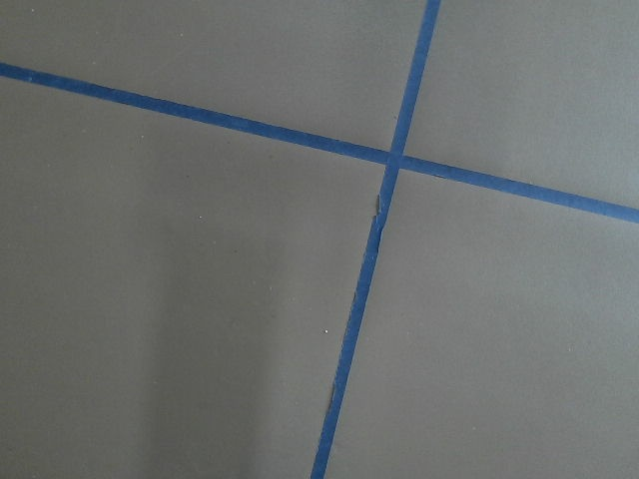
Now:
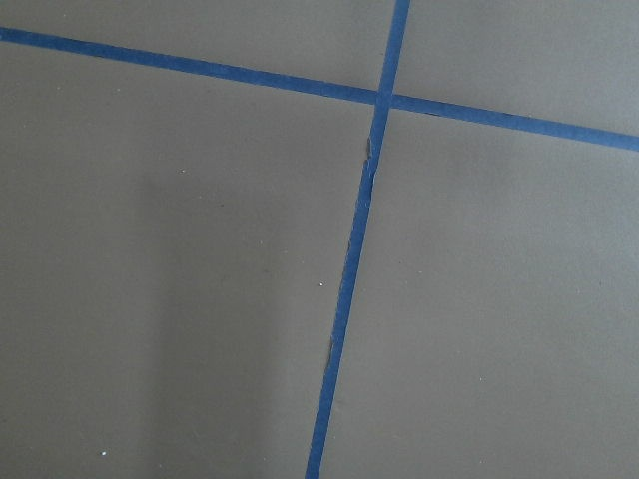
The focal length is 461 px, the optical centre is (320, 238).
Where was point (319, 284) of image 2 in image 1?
[325, 331]
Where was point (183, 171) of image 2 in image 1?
[200, 216]
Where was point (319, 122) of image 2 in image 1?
[332, 177]
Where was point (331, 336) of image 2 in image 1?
[334, 381]
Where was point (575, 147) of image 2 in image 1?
[571, 214]
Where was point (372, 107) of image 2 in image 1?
[383, 166]
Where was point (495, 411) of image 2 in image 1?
[486, 460]
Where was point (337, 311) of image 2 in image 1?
[341, 358]
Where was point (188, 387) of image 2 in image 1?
[192, 424]
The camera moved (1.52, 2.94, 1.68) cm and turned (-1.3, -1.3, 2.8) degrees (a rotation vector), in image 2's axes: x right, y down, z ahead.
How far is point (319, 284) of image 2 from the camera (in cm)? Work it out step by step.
Same point in image 1: (325, 331)
Lens distortion: small
Without the rotation = (325, 331) rotated by (1.3, 1.3, -2.8) degrees = (340, 320)
Disparity in y = 320 - 284 = 36 px
Pixels from centre = 320 - 238 = 82 px
Depth = (focal length · move down - pixels from centre · move ahead) / disparity = (461 · 2.94 - 82 · 1.68) / 36 = (1355.34 - 137.76) / 36 = 1217.58 / 36 = 33.8 cm
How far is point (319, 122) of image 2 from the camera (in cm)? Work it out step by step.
Same point in image 1: (332, 177)
Lens distortion: small
Without the rotation = (332, 177) rotated by (1.3, 1.3, -2.8) degrees = (339, 166)
Disparity in y = 166 - 122 = 44 px
Pixels from centre = 166 - 238 = -72 px
Depth = (focal length · move down - pixels from centre · move ahead) / disparity = (461 · 2.94 - (-72) · 1.68) / 44 = (1355.34 - (-120.96)) / 44 = 1476.3 / 44 = 33.6 cm
